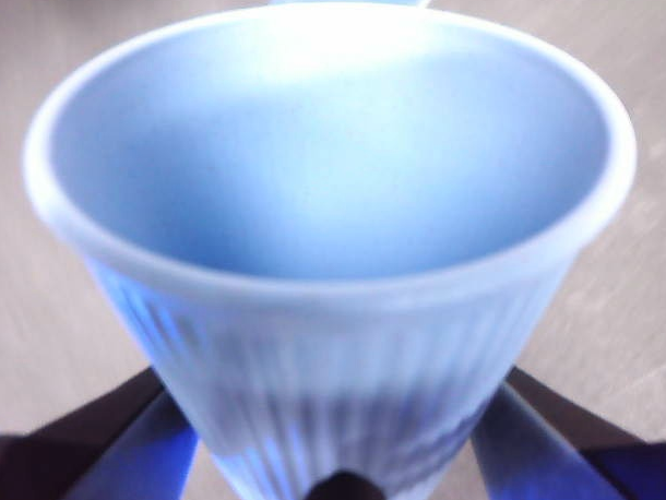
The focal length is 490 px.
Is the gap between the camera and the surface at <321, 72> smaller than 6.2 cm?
no
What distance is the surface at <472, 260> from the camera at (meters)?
about 0.104 m
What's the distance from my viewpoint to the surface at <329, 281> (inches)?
about 5.4 in
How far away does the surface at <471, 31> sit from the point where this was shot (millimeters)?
about 90 mm
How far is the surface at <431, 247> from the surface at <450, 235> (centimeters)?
about 0.7 cm
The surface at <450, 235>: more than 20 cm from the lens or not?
no
